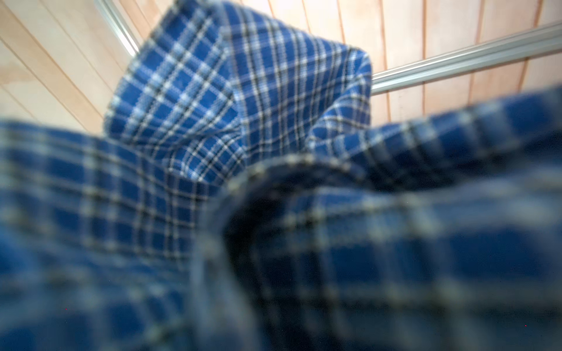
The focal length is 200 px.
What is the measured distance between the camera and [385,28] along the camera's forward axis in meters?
0.39

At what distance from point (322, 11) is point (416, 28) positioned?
0.590 feet

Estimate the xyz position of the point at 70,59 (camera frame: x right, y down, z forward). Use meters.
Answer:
(-0.584, -0.311, 0.577)

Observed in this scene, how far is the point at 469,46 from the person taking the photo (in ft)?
1.14

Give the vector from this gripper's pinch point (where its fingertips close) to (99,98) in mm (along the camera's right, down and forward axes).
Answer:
(-552, -275, 547)

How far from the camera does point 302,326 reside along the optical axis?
0.158ft

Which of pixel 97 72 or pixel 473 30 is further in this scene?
pixel 97 72

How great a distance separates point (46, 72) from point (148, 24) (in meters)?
0.30

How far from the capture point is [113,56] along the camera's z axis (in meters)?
0.66

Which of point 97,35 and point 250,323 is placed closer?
point 250,323

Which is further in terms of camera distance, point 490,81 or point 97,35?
point 97,35

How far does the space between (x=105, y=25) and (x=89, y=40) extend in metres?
0.07

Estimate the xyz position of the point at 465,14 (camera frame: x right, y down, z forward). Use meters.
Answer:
(0.333, -0.249, 0.331)

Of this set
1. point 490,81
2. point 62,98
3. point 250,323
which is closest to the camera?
point 250,323

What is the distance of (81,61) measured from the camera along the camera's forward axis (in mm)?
595

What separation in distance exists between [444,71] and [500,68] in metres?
0.10

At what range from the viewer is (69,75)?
1.903 ft

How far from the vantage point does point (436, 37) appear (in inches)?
14.26

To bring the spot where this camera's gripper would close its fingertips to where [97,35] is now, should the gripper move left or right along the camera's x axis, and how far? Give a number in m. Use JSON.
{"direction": "left", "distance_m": 0.536}

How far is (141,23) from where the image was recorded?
0.61 m

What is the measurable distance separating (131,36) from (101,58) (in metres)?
0.12

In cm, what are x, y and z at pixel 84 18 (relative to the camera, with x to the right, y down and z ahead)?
(-55.2, -43.4, 58.8)

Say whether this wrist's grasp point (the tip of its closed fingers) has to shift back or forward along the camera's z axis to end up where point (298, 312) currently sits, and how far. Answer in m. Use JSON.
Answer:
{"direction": "back", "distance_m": 0.046}

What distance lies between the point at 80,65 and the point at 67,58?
0.03 metres

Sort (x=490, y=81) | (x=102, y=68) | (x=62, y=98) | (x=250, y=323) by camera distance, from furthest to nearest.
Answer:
(x=102, y=68) > (x=62, y=98) > (x=490, y=81) > (x=250, y=323)

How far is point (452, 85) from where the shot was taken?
0.40m

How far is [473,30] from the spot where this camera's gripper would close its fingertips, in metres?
0.51
